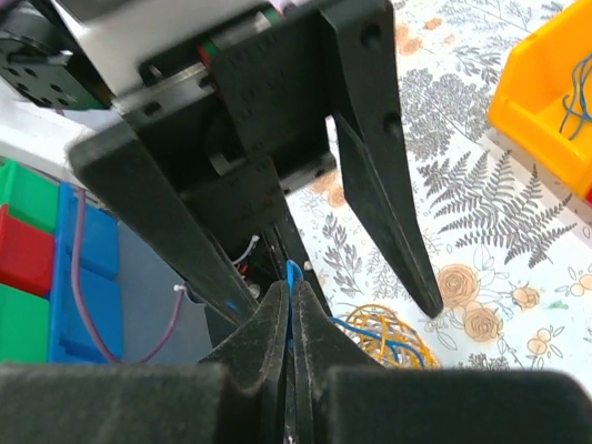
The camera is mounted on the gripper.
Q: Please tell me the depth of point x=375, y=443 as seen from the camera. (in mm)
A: 30 mm
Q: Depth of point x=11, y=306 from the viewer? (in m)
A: 0.480 m
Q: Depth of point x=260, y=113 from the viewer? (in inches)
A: 6.2 in
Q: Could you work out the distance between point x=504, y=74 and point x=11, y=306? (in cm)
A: 55.3 cm
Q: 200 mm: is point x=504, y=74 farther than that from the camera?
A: Yes
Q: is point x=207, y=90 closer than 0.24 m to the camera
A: Yes
